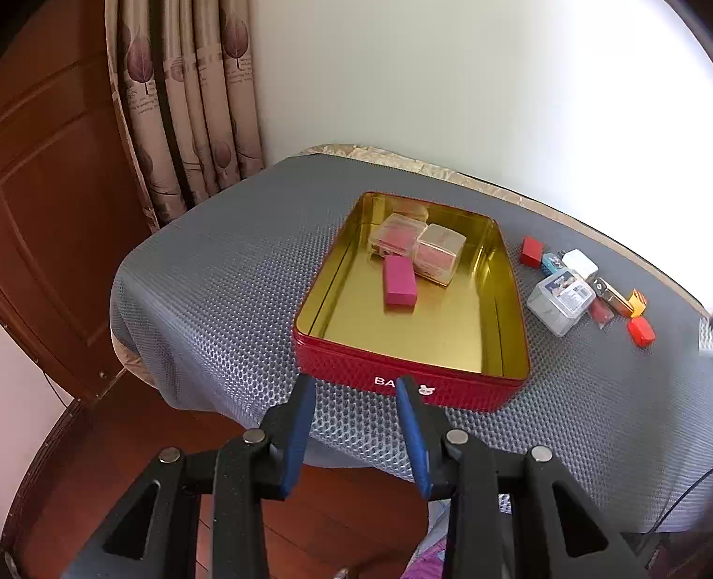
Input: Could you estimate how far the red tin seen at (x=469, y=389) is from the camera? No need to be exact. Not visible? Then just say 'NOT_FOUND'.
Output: 18cm
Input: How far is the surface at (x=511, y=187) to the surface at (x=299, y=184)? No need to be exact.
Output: 46cm
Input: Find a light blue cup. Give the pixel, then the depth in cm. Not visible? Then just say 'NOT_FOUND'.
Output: NOT_FOUND
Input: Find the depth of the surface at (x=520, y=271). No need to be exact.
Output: 34cm
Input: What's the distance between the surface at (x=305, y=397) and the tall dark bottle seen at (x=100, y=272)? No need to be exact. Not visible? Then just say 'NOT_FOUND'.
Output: NOT_FOUND
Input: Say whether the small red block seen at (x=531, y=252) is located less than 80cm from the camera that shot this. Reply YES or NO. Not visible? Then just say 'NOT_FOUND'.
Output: YES
